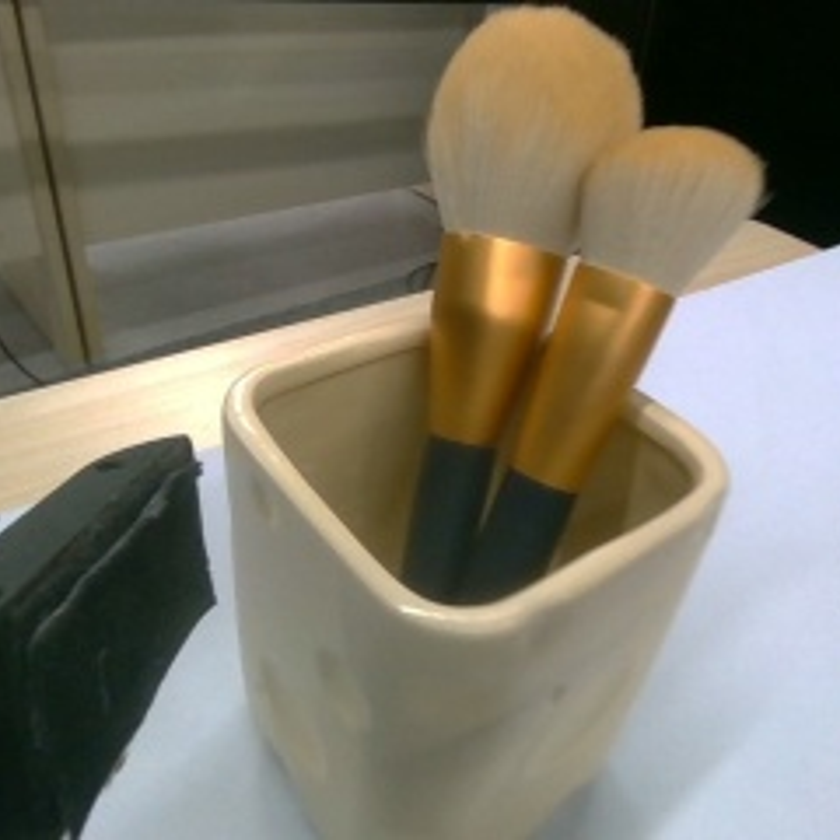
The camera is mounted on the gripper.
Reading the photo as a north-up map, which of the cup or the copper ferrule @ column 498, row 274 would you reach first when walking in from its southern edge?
The cup
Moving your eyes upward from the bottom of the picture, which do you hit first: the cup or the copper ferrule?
The cup
